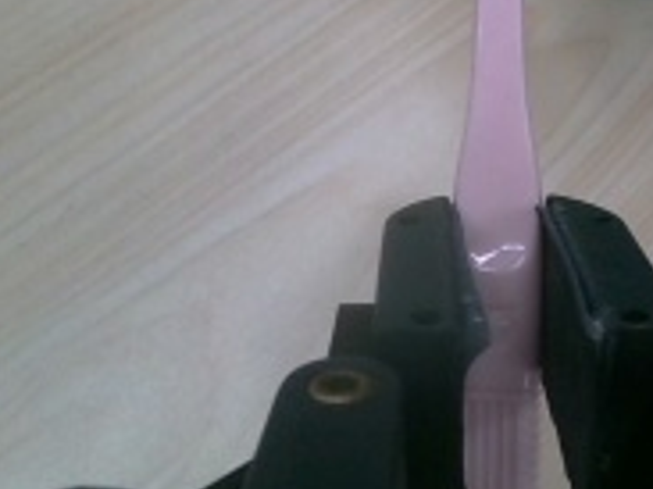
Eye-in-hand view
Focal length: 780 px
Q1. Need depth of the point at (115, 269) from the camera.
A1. approximately 0.185 metres

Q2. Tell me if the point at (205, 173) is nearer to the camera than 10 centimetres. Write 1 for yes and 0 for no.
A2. 0

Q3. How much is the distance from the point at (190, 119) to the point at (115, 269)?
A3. approximately 0.041 metres

